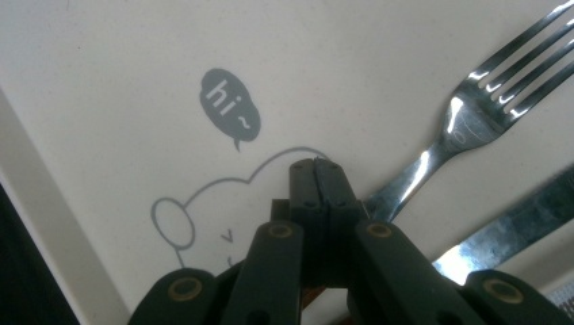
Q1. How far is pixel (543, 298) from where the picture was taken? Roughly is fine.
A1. 5 cm.

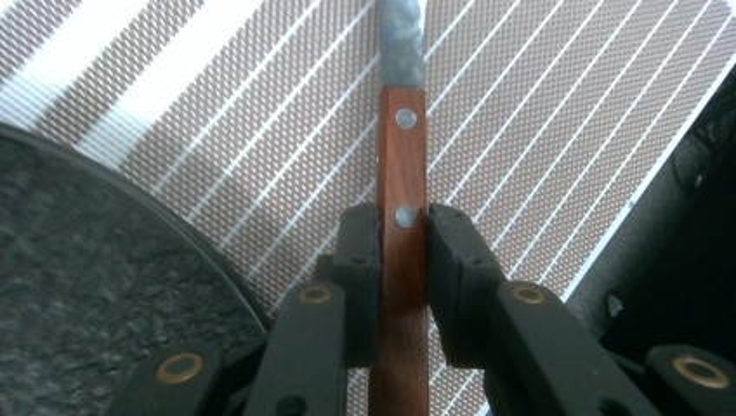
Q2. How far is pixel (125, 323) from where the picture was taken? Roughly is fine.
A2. 10 cm.

